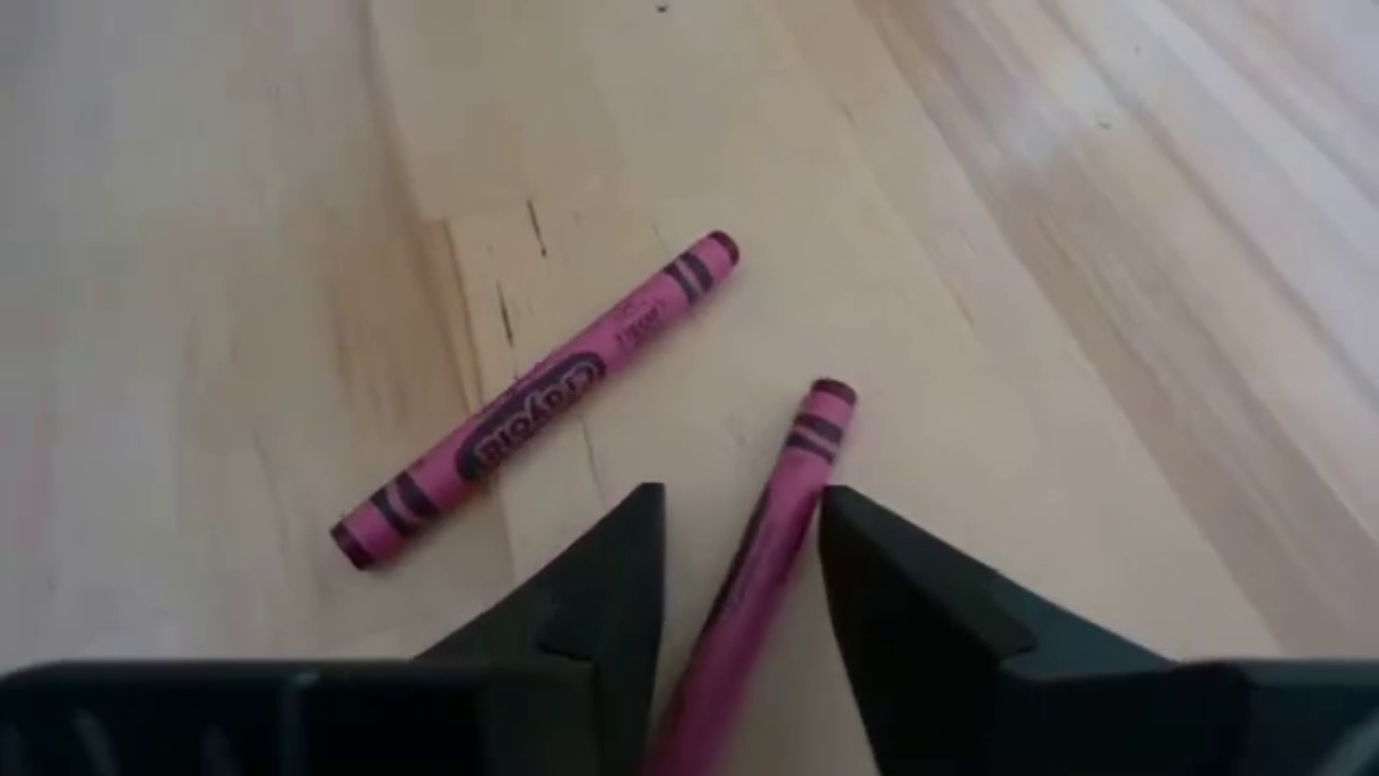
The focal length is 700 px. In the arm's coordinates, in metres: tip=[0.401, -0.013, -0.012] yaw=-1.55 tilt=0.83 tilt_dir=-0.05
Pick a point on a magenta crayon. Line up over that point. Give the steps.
Magenta crayon: pixel (770, 533)
Going straight down, the gripper lands at: (753, 510)
Offset right in the image ~ 0.002 m
Offset up in the image ~ -0.005 m
Image right, in the arm's axes = (cos(yaw), sin(yaw)) = (cos(-1.55), sin(-1.55)) = (0.021, -1.000)
Image up, in the arm's axes = (-sin(yaw), cos(yaw)) = (1.000, 0.021)
Move = offset right * image right + offset up * image up = 0.002 * (0.021, -1.000) + (-0.005) * (1.000, 0.021) = (-0.005, -0.002) m
Goal = tip + move = (0.401, -0.013) + (-0.005, -0.002) = (0.396, -0.015) m
Distance to move = sqrt((-0.005)**2 + (-0.002)**2) = 0.005 m
Already lined up (within 0.02 m)? 0.005 < 0.02, so yes
